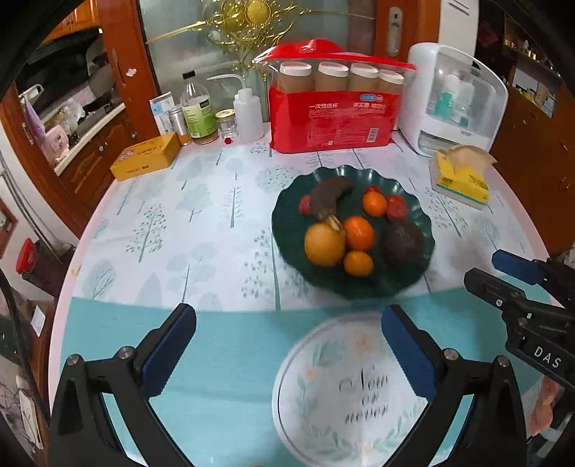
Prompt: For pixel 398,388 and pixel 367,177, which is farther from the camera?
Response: Pixel 367,177.

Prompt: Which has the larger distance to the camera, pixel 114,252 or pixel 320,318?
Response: Pixel 114,252.

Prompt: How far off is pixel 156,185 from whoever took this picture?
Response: 41cm.

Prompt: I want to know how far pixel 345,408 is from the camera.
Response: 18cm.

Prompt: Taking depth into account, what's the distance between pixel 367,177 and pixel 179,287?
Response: 35cm.

